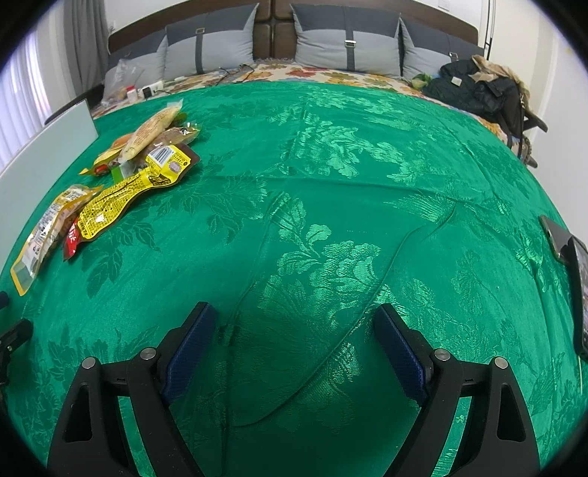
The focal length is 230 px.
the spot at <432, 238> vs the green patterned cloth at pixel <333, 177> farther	The green patterned cloth at pixel <333, 177>.
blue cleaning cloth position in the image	Not in this picture.
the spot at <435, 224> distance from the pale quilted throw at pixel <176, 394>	Not in the image.
